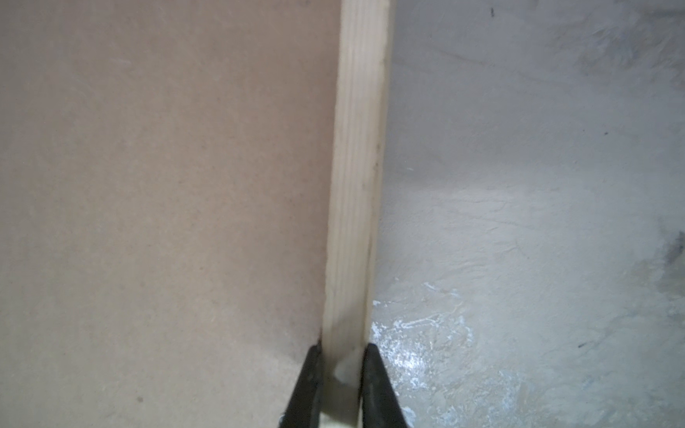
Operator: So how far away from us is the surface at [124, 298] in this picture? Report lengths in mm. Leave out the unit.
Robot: 191
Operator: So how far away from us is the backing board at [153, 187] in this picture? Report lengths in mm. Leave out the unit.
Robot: 180
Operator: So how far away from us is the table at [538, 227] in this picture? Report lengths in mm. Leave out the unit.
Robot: 171
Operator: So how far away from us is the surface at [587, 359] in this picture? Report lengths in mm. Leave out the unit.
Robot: 180
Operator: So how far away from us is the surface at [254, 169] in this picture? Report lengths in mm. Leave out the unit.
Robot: 175
